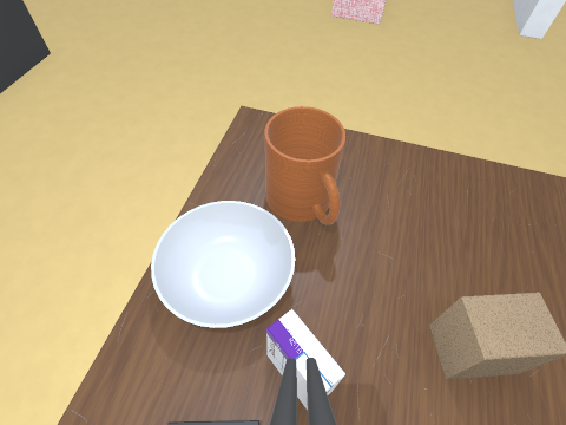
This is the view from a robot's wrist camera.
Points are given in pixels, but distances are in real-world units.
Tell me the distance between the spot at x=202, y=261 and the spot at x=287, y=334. 0.150m
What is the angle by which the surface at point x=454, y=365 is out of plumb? 0 degrees
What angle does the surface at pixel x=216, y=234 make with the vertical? 52 degrees
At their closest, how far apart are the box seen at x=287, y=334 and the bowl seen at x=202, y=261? 0.022m
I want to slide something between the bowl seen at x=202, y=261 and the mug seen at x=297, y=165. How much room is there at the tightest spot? 0.024m
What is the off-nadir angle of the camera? 36 degrees
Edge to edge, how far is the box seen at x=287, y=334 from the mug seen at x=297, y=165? 0.112m
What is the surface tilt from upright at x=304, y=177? 0 degrees
